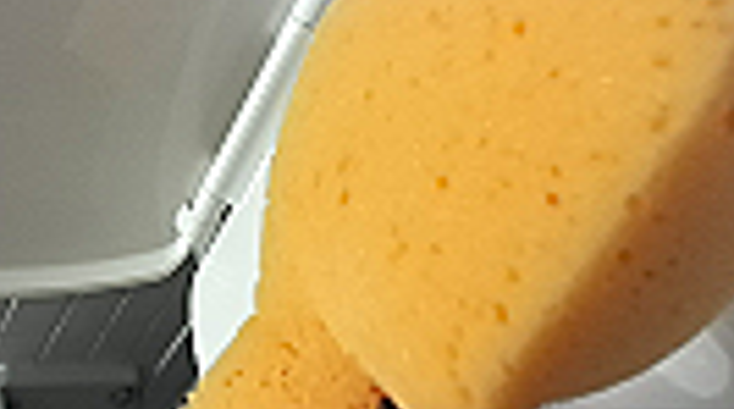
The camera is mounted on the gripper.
estimated depth of the white lid seen at (x=35, y=102) = 26.4 centimetres
the spot at (x=8, y=8)-the spot at (x=179, y=85) closer to camera = the spot at (x=8, y=8)
closer: the spot at (x=63, y=113) or the spot at (x=223, y=312) = the spot at (x=63, y=113)
depth to the spot at (x=85, y=395) = 83.6 centimetres
